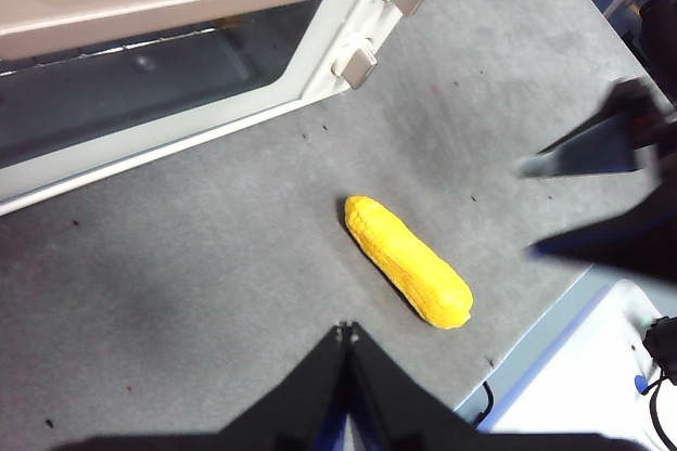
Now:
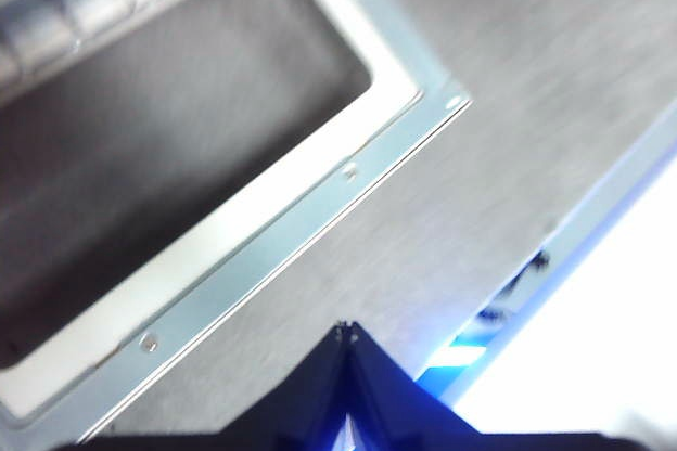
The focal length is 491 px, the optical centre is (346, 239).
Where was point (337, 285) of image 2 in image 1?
hidden
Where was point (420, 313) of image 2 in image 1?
hidden
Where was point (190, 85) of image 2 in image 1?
[219, 230]
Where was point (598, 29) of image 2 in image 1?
[519, 216]
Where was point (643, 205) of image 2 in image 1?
[564, 352]
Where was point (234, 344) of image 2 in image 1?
hidden
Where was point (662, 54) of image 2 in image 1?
hidden
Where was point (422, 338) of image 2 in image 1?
hidden
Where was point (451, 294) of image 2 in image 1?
hidden
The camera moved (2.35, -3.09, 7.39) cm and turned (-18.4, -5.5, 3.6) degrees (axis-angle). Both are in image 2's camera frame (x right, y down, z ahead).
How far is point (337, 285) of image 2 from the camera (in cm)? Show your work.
In image 1: hidden, so can't triangulate
Depth ≈ 28.7 cm
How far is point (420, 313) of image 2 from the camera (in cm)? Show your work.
In image 1: hidden, so can't triangulate
Depth ≈ 30.1 cm
